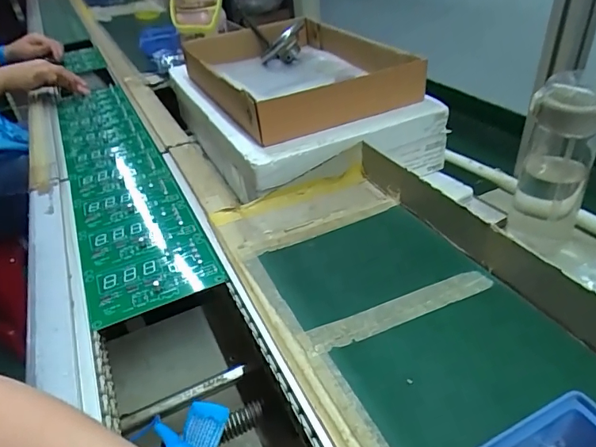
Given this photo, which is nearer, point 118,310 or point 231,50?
point 118,310

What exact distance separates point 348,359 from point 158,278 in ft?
0.685

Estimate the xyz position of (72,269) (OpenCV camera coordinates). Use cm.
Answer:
(-22.7, 4.6, 45.1)

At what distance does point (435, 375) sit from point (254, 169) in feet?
0.997

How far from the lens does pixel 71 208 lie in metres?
0.558

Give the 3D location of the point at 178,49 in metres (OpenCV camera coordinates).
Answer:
(-0.281, -0.409, 1.055)

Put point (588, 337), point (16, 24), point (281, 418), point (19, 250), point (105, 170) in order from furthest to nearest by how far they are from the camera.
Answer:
1. point (16, 24)
2. point (19, 250)
3. point (105, 170)
4. point (281, 418)
5. point (588, 337)

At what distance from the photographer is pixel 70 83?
3.047 feet

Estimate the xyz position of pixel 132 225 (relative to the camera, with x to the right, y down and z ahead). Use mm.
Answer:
(-188, 2, 510)

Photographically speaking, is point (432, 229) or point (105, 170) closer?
point (432, 229)

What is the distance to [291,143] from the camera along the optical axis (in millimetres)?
547

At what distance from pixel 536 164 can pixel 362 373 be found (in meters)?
0.381

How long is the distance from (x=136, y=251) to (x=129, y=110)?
0.477m

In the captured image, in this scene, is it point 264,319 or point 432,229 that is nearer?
point 264,319

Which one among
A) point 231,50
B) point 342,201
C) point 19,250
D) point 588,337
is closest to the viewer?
point 588,337

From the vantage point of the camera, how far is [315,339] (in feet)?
1.116

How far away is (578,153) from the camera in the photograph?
1.656 feet

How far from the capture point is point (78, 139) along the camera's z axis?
751 mm

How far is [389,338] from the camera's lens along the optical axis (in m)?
0.340

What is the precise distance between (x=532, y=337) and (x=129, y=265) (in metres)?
0.367

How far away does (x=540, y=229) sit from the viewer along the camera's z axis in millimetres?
575

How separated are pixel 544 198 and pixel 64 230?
0.571 metres

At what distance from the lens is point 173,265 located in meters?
0.449
